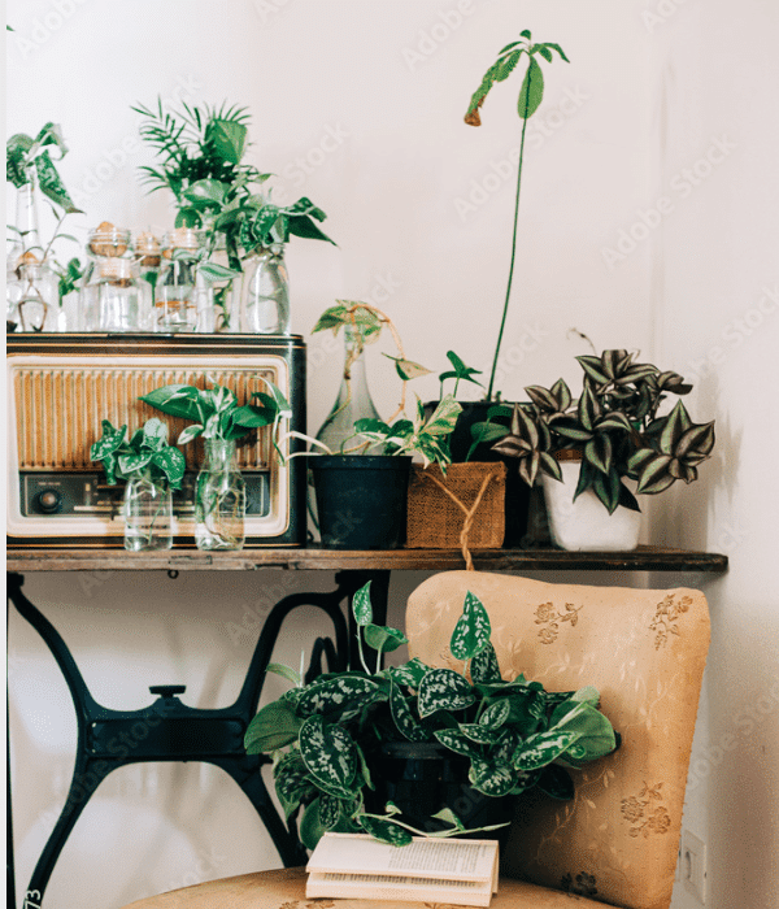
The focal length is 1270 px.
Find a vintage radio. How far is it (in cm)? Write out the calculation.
Pixel: (113, 391)
Opposite edges: (9, 435), (303, 422)
Size in the image = √((303 - 9)² + (435 - 422)²) = 294 px
True size ≈ 37.6 cm
Depth = focal length × true size / size in the image = 1270 × 37.6 / 294 = 162.4 cm
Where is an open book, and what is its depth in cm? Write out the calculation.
Pixel: (404, 869)
Opposite edges: (307, 866), (496, 873)
Size in the image = √((496 - 307)² + (873 - 866)²) = 189 px
True size ≈ 18.3 cm
Depth = focal length × true size / size in the image = 1270 × 18.3 / 189 = 123.0 cm
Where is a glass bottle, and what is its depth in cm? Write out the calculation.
Pixel: (349, 403)
Opposite edges: (340, 449), (352, 330)
Size in the image = √((352 - 340)² + (449 - 330)²) = 120 px
True size ≈ 16.3 cm
Depth = focal length × true size / size in the image = 1270 × 16.3 / 120 = 172.5 cm
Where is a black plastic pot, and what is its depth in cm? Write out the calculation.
Pixel: (434, 788)
Opposite edges: (371, 761), (509, 821)
Size in the image = √((509 - 371)² + (821 - 761)²) = 150 px
True size ≈ 14.8 cm
Depth = focal length × true size / size in the image = 1270 × 14.8 / 150 = 125.3 cm
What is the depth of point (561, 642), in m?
1.382
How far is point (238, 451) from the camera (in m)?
1.632
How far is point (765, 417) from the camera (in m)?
1.508
